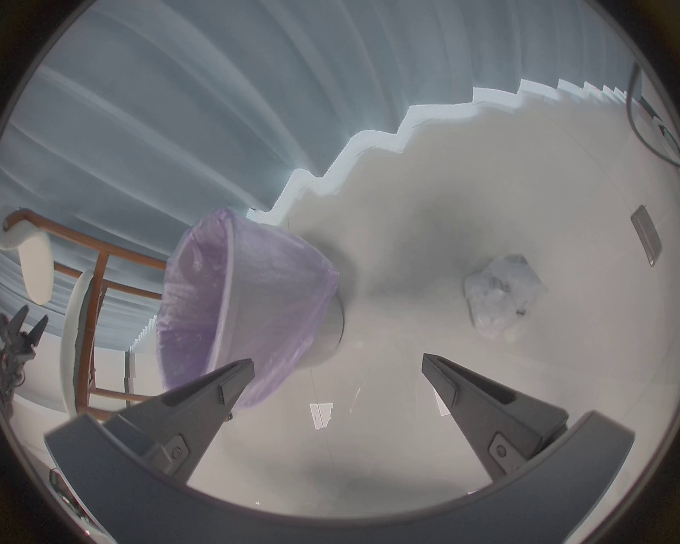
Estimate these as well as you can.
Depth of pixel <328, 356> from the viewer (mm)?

The camera is 327 mm from pixel <328, 356>.

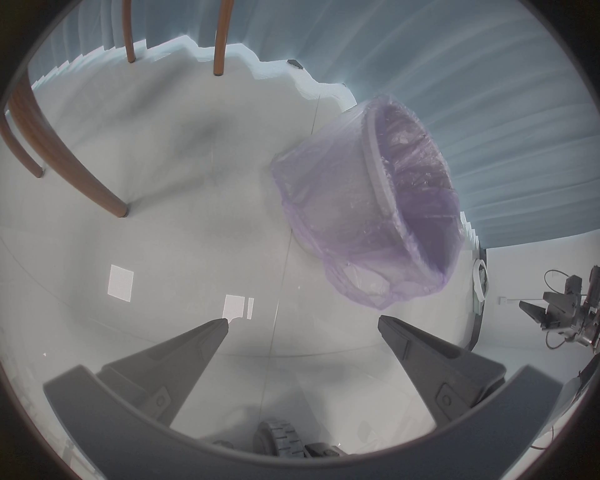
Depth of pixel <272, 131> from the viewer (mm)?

The camera is 347 mm from pixel <272, 131>.

